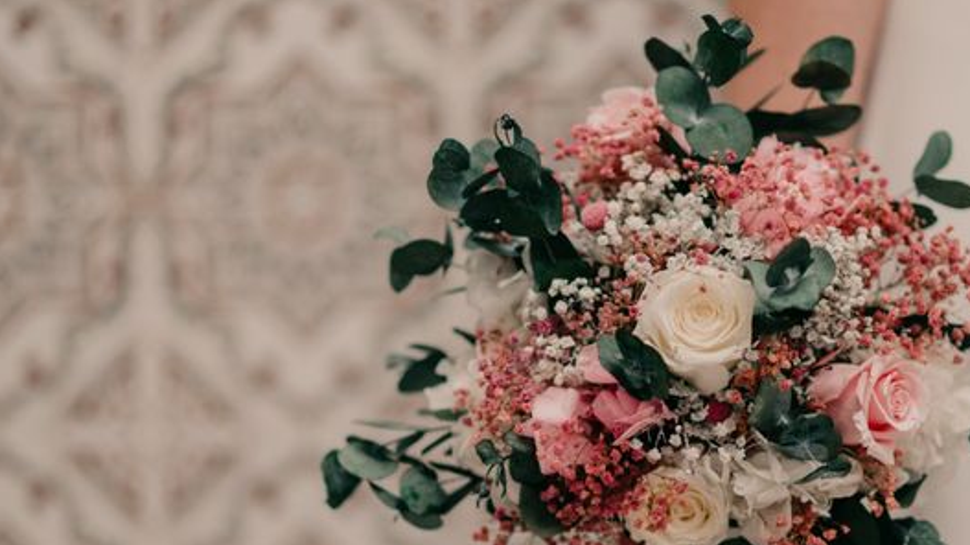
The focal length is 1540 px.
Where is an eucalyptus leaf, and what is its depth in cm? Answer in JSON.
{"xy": [634, 365], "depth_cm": 59.6}
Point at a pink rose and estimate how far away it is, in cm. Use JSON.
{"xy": [873, 402], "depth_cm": 60.4}
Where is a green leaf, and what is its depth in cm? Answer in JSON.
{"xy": [805, 122], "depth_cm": 68.8}
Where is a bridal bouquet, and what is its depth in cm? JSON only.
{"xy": [692, 359], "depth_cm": 58.9}
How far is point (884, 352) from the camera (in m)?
0.62
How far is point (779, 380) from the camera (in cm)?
60.6
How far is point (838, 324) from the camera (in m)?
0.62
